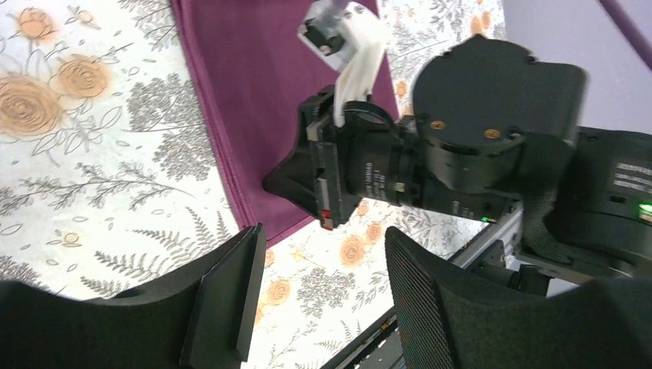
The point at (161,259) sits 273 mm from the camera.
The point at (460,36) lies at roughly 533 mm from the camera.
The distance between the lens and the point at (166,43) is 267 mm.
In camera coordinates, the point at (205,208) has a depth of 293 mm.
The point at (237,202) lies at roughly 310 mm from the camera.
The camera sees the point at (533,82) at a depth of 133 mm.
